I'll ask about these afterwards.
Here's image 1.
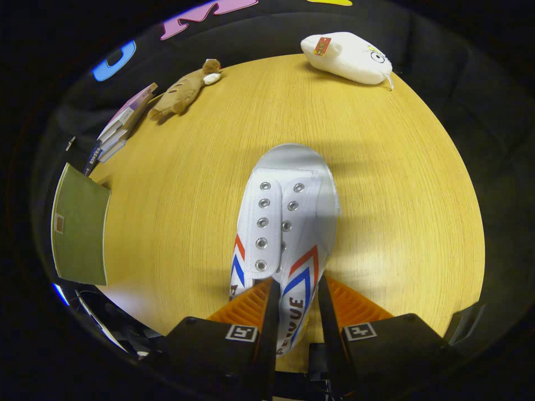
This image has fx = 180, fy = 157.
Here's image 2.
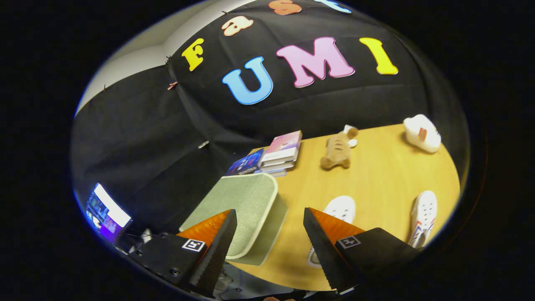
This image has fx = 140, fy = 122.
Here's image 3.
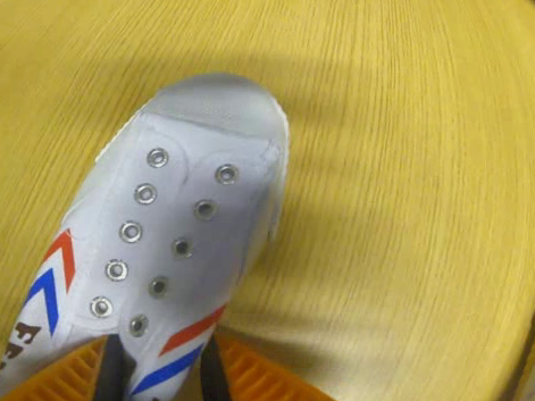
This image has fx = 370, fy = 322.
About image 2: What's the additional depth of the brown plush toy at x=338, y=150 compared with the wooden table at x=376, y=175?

13.8 centimeters

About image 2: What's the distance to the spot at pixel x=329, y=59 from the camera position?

49.8 centimeters

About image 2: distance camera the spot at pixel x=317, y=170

54.8 centimeters

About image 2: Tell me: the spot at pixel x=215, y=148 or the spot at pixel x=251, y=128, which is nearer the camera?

the spot at pixel x=251, y=128

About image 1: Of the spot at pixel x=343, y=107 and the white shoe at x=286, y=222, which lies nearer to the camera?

the white shoe at x=286, y=222

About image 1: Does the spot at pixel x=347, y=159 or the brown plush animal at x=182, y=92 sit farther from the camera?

the brown plush animal at x=182, y=92

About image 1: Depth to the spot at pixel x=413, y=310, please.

10.5 centimeters

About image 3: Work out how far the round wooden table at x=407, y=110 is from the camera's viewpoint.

21.7 centimeters

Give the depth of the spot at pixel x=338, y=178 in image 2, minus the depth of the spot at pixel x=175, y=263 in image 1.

24.0 centimeters

